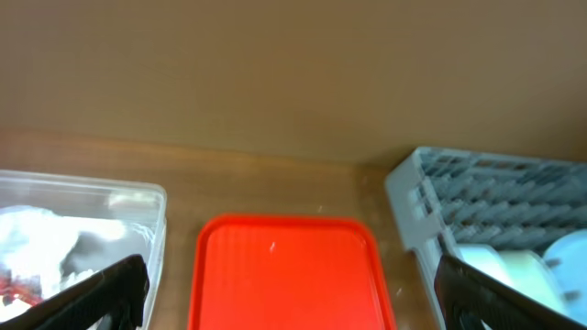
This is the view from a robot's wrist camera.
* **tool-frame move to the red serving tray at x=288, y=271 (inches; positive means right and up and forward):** 0, -11, 11
